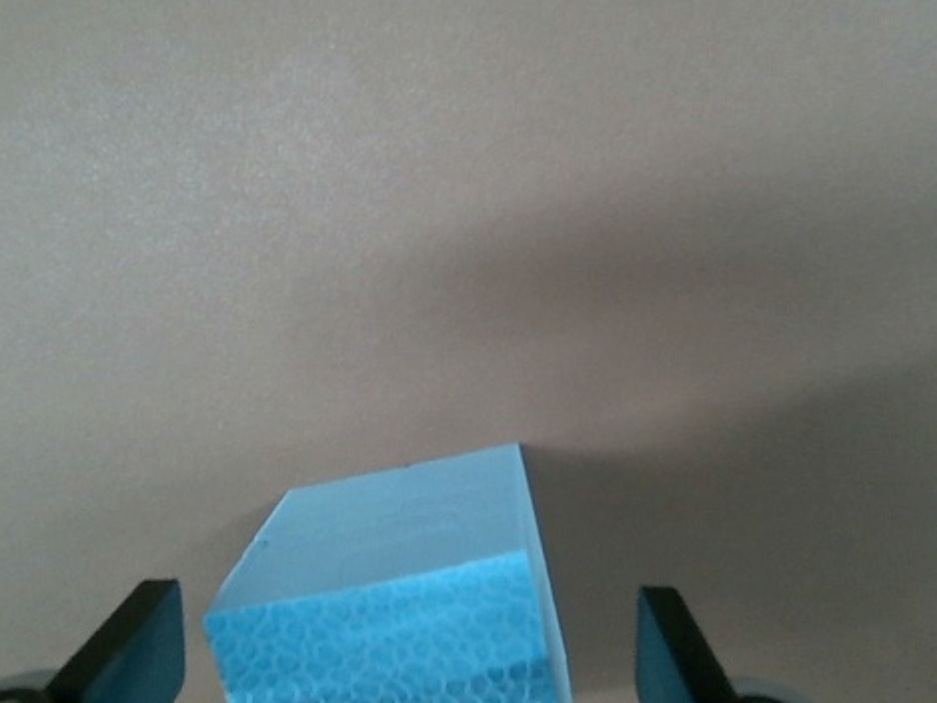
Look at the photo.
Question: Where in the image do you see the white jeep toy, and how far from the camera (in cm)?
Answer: I can't see the white jeep toy here.

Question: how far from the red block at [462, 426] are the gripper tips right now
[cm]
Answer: No red block in view, so I can't say.

